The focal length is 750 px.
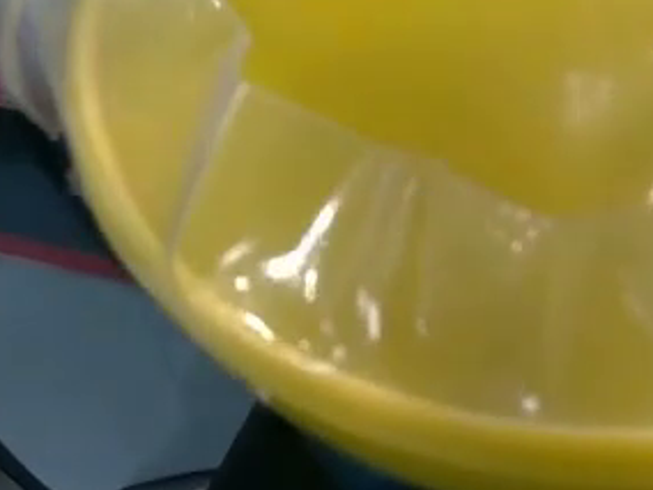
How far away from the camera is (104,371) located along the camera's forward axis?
1.259 metres

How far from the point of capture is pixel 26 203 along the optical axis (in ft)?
4.296

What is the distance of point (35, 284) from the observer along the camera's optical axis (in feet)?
4.441

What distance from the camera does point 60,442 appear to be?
1.240 metres

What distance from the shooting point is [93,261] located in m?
1.262

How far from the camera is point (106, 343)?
127.5 cm

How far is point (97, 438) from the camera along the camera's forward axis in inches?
48.17

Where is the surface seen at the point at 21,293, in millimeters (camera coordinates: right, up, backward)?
(-483, -80, -1355)

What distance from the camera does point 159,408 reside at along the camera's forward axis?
1.207 metres

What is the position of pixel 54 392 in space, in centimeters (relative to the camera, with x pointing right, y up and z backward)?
(-40.9, -22.8, -127.4)

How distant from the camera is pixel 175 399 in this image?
3.946ft
